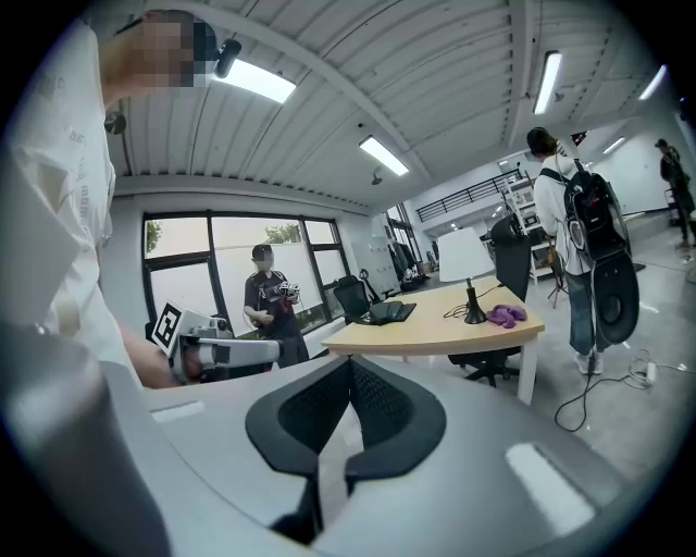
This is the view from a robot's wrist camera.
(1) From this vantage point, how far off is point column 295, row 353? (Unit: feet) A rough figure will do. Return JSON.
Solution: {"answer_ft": 5}
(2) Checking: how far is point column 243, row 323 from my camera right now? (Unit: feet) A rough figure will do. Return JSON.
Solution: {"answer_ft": 6}
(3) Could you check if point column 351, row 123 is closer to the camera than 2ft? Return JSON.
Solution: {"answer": false}
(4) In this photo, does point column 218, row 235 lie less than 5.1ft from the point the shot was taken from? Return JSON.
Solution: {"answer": false}
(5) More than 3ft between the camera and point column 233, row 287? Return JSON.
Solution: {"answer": true}
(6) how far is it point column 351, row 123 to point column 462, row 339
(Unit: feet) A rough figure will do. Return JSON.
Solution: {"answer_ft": 8}
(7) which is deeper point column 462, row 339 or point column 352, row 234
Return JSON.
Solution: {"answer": "point column 352, row 234"}
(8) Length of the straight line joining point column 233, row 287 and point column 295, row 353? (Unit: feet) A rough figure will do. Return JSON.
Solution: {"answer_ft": 4}
